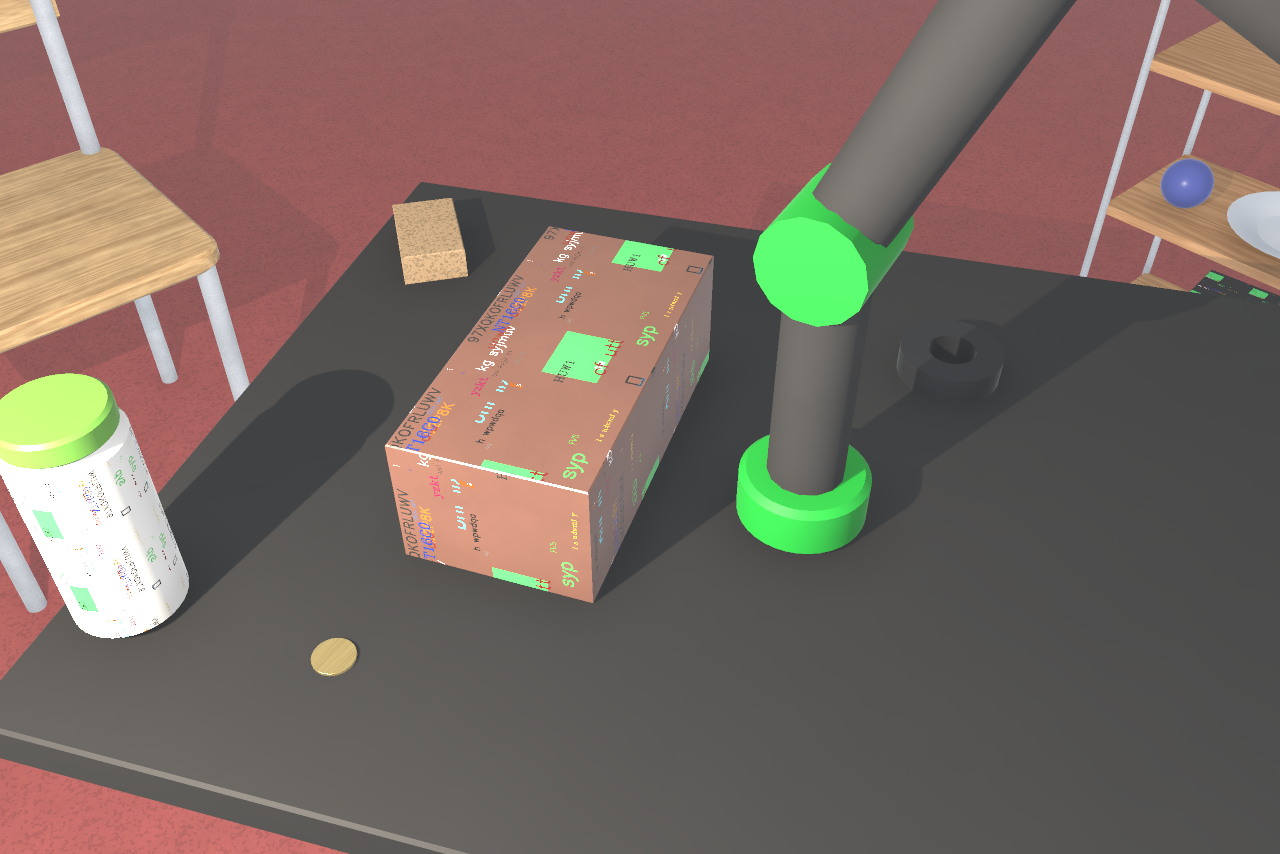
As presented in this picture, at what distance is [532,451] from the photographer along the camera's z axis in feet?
1.991

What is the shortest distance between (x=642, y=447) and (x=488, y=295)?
249mm

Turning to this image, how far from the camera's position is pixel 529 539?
0.622 metres

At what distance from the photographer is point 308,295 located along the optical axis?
2.318 metres

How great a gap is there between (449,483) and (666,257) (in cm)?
22.6

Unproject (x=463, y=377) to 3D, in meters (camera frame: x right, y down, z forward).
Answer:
(-0.100, -0.028, 0.654)

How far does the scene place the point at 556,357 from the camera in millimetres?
668

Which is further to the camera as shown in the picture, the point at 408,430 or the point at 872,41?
the point at 872,41

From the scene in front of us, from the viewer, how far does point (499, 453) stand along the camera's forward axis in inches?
23.85

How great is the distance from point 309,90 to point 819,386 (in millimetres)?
2743

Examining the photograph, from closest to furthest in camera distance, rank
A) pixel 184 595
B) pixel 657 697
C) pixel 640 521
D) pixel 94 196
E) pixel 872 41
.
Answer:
pixel 657 697 < pixel 184 595 < pixel 640 521 < pixel 94 196 < pixel 872 41

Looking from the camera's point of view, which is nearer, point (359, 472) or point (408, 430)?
point (408, 430)

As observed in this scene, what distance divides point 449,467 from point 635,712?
159 millimetres

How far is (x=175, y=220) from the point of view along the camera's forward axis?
1656 mm

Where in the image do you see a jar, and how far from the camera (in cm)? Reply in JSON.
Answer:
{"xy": [90, 504], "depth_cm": 55.5}

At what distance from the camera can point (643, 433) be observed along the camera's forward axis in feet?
2.191

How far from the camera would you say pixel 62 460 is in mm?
537

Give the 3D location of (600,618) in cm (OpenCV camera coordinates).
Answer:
(-2.2, 10.5, 63.2)
